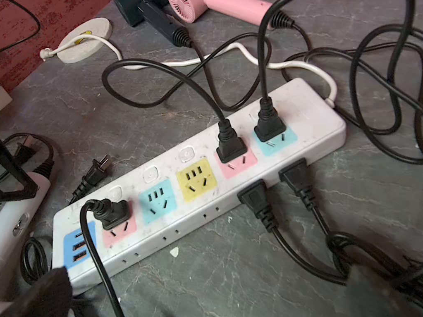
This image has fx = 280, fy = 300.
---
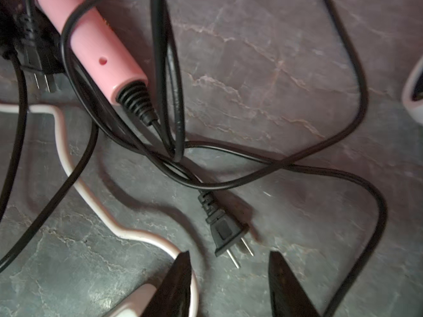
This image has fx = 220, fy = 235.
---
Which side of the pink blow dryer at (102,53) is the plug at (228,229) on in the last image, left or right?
right
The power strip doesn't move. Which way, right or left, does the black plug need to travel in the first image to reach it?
left
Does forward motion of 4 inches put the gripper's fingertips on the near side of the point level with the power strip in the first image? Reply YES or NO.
YES
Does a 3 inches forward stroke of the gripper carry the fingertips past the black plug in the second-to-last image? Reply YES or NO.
NO
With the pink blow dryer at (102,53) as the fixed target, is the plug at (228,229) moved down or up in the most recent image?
up
